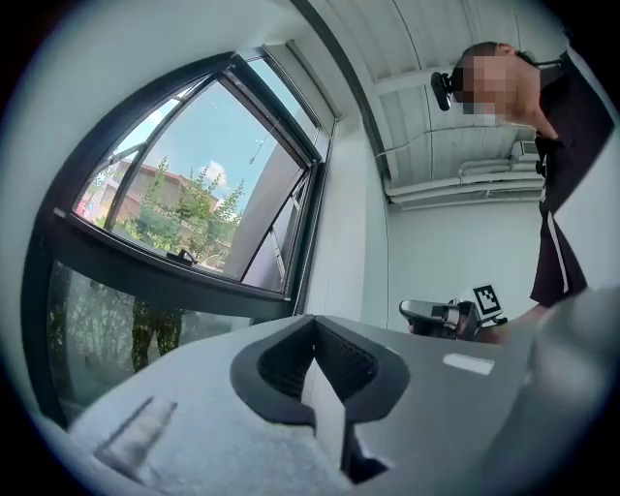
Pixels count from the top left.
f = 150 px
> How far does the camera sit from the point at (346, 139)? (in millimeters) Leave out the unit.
862
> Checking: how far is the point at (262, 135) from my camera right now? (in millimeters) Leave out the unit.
625
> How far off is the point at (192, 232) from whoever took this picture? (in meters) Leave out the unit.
0.483
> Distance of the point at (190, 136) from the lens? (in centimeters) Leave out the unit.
38.5
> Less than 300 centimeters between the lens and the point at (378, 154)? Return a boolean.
True
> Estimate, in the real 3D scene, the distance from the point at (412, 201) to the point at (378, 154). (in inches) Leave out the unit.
36.8
